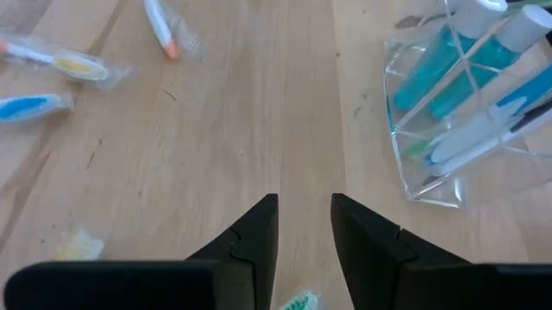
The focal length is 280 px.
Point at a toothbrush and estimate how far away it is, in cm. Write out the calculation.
Location: (28, 108)
Edges: (34, 95), (36, 119)
Size in pixels = √((36 − 34)² + (119 − 95)²) = 24 px
Real size ≈ 1.3 cm
Depth = focal length × real size ÷ size in pixels = 280 × 1.3 ÷ 24 = 15.2 cm
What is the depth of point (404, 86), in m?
0.229
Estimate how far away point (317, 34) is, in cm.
26.4
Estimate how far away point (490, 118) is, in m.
0.166
